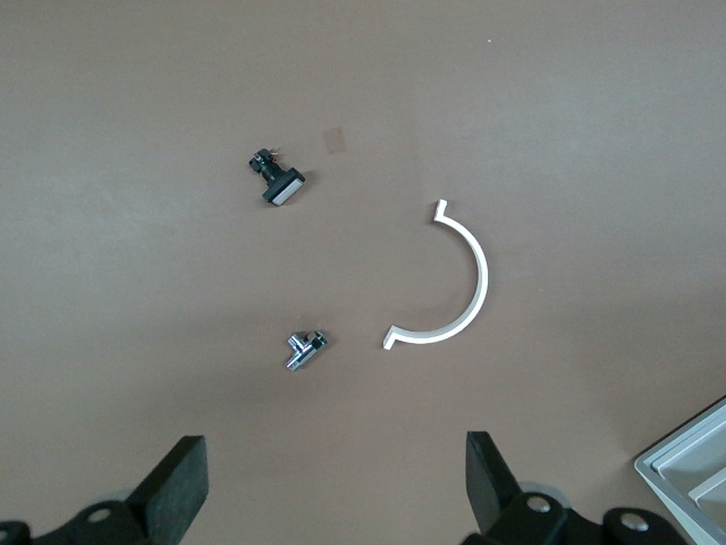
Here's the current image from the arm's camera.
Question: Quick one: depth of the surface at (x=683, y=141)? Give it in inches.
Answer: approx. 20 in

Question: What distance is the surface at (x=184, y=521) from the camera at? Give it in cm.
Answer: approx. 13 cm

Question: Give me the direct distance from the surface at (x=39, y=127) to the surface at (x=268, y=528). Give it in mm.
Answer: approx. 604 mm

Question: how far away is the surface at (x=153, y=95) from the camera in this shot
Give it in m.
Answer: approx. 0.54 m

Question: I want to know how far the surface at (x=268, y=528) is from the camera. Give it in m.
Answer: approx. 0.60 m

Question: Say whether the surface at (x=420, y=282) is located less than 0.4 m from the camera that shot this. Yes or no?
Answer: no

